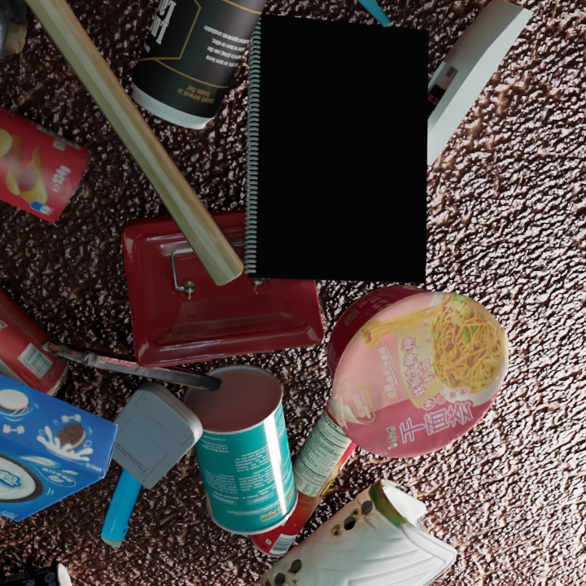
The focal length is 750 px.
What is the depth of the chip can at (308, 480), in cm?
83.6
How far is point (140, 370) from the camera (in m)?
0.68
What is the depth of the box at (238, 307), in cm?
66.8
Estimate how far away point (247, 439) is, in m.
0.72
